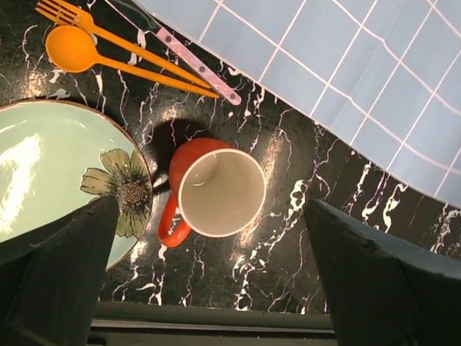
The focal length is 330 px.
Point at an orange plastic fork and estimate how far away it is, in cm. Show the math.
Location: (51, 7)
Edge pixels: (38, 1), (206, 82)
Apparent span = √((206 - 38)² + (82 - 1)²) = 187 px
Real span ≈ 17.5 cm
Distance from the camera = focal length · real span / apparent span = 330 · 17.5 / 187 = 30.9 cm
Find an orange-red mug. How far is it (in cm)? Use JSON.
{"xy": [217, 182], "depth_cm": 37.2}
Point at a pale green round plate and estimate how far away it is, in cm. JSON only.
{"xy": [31, 161], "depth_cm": 32.3}
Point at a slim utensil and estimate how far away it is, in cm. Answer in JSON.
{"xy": [70, 48], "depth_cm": 30.3}
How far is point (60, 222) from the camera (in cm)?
10.6
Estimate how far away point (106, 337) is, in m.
0.407
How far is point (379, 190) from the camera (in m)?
0.482
